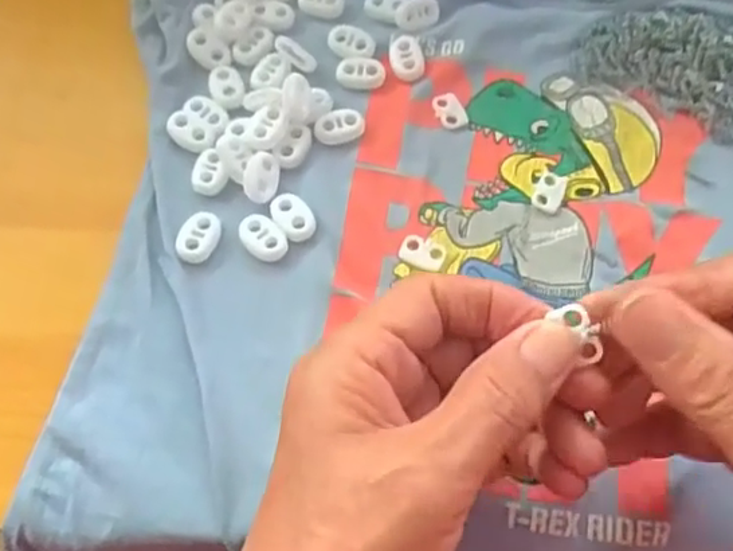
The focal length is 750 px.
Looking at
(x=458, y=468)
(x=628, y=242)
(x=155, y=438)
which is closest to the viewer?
(x=458, y=468)

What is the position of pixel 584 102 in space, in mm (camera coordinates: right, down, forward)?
(99, -79, 341)

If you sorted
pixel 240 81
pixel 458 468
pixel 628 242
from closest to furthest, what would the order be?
pixel 458 468 → pixel 628 242 → pixel 240 81

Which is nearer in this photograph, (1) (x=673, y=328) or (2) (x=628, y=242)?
(1) (x=673, y=328)

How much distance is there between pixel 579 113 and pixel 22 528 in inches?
11.03

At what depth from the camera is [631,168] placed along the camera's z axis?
0.33 metres

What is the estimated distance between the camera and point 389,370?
0.21 meters

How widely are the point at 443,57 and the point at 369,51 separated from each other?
3.4 cm

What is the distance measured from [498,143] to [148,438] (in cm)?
19.1

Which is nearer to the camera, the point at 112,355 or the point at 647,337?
the point at 647,337

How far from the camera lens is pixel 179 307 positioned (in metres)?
0.29

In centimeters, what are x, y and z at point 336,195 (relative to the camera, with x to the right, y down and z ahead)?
(-1.3, -3.4, 31.9)

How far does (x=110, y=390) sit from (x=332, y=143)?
0.453 feet

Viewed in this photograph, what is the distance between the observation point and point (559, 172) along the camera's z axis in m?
0.33

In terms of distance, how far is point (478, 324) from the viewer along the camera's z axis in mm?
226

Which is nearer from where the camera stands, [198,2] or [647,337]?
[647,337]

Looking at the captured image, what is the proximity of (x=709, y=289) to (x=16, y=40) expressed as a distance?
33.0cm

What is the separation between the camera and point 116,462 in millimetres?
271

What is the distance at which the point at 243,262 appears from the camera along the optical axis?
306 millimetres

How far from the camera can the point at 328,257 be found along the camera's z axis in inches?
12.09

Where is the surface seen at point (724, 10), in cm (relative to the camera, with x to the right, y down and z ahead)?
(17.1, -12.7, 35.9)

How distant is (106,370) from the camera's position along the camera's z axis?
28.8 centimetres

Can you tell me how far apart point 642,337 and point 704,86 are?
0.612ft
